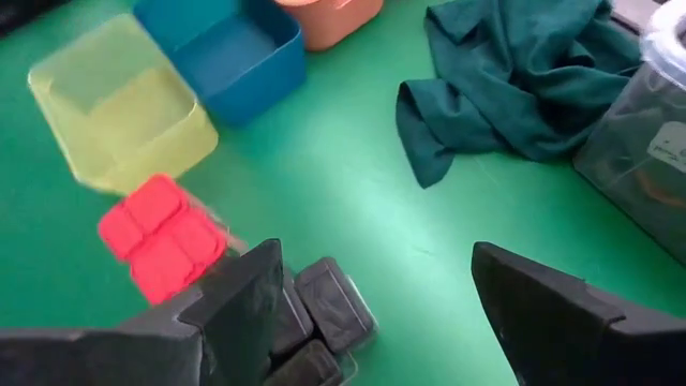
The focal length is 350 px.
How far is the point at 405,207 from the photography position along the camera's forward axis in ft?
1.085

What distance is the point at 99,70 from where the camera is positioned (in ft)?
1.343

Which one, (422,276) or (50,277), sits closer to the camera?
(422,276)

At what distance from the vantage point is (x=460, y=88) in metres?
0.332

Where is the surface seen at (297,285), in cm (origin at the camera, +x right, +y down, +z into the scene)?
(-3.2, 6.0, 23.3)

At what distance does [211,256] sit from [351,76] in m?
0.258

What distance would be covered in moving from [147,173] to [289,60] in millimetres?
182

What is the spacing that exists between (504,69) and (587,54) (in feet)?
0.228

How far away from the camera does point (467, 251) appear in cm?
30.7

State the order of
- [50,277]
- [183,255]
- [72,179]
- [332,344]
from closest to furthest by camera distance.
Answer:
[332,344]
[183,255]
[50,277]
[72,179]

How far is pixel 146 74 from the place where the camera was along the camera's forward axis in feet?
1.436

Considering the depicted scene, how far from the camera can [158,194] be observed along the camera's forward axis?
272mm

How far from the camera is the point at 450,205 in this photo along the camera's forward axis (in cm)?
32.6

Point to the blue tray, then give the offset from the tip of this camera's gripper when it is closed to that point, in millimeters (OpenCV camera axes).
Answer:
[245, 53], offset (-136, -198, 328)

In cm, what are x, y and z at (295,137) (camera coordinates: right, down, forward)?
(-5.4, -6.3, 37.8)

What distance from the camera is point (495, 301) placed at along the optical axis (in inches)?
3.69

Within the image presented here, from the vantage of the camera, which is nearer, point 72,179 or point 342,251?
point 342,251

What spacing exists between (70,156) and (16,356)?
366mm
